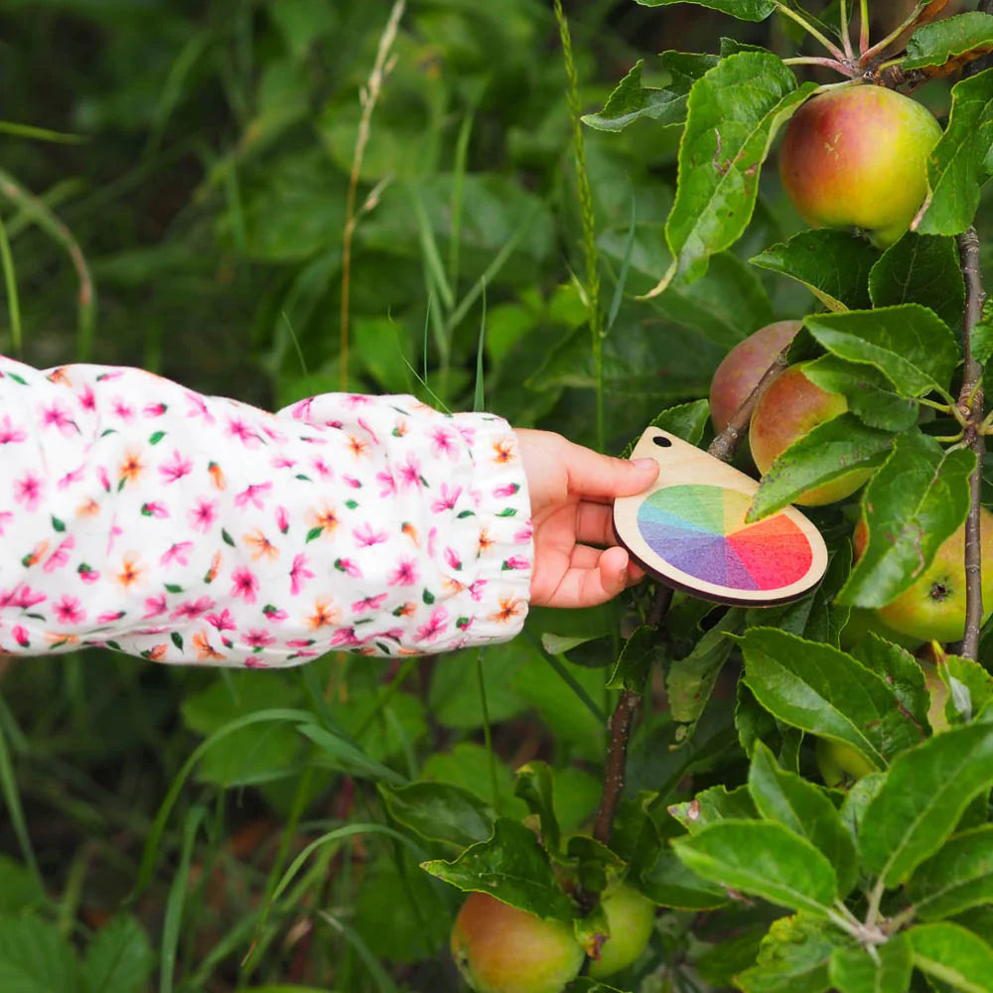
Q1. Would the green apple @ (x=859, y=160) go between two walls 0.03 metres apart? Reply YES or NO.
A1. NO.

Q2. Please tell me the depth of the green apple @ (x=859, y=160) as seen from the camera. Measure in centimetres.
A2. Approx. 66.5 centimetres.

